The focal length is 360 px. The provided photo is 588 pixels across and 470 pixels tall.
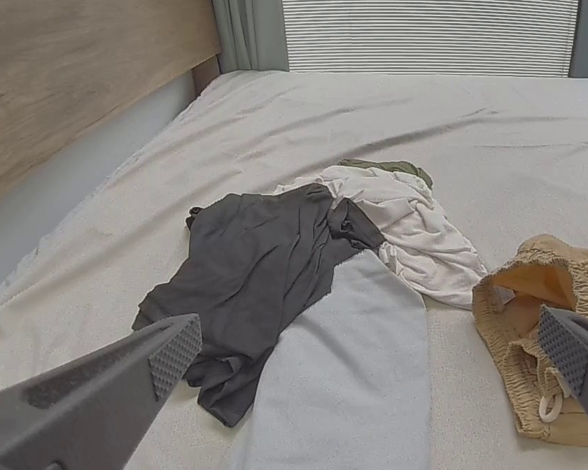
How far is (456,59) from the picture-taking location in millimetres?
1292

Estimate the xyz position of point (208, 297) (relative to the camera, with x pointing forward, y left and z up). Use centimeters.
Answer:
(42.6, 9.7, -7.3)

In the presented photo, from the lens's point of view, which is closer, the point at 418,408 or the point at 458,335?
the point at 418,408

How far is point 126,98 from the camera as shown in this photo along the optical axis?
80.2 cm

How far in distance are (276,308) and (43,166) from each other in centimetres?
54.4

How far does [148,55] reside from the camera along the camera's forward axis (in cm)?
86.2

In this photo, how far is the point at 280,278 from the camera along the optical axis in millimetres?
439

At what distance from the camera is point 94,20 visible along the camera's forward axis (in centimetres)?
65.6

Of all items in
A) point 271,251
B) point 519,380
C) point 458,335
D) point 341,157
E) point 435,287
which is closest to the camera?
point 519,380

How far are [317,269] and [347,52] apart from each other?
1206 mm

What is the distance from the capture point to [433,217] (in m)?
0.481

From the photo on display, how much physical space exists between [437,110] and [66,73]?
0.888 meters

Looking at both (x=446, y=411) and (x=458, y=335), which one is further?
(x=458, y=335)

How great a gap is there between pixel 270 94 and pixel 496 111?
2.257ft

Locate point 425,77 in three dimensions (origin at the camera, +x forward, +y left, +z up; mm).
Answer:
(1156, -466, 554)

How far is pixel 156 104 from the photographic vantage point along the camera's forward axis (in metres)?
1.058

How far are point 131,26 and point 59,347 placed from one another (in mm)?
748

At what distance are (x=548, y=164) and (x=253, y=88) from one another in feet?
2.998

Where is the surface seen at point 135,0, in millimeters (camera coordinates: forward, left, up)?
(771, 430, 560)

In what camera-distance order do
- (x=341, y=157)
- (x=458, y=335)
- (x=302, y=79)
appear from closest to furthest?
(x=458, y=335) < (x=341, y=157) < (x=302, y=79)

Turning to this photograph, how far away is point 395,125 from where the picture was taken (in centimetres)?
82.6

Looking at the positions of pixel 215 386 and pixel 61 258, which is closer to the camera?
pixel 215 386

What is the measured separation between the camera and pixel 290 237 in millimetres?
497
